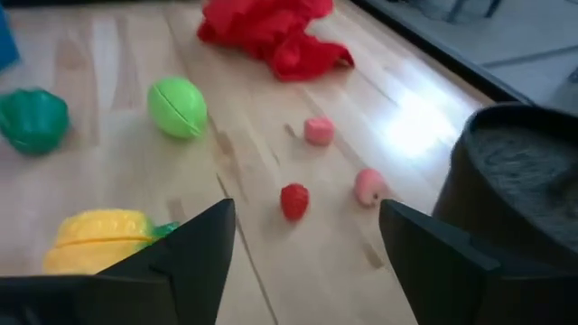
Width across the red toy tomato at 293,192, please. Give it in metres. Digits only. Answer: 0.020
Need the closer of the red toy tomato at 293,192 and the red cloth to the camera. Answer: red toy tomato
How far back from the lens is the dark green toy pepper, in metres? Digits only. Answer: 0.234
